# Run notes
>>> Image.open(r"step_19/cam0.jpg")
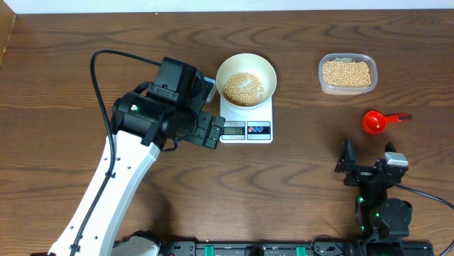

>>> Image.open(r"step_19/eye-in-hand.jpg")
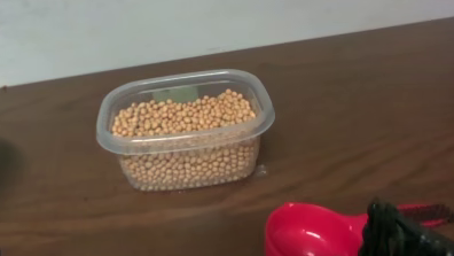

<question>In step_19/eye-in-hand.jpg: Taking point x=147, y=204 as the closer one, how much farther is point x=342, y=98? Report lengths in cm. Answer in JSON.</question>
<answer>{"result_cm": 14.0}</answer>
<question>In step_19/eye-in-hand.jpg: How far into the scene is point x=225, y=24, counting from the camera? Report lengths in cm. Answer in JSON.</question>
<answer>{"result_cm": 59.8}</answer>
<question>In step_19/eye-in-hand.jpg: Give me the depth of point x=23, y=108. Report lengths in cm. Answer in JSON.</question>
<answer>{"result_cm": 50.4}</answer>
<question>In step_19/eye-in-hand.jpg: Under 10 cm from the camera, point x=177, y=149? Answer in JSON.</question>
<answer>{"result": false}</answer>
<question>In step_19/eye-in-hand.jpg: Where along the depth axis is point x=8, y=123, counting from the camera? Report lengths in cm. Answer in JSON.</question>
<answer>{"result_cm": 47.3}</answer>
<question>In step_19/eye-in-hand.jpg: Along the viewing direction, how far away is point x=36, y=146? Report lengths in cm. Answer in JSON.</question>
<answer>{"result_cm": 42.5}</answer>
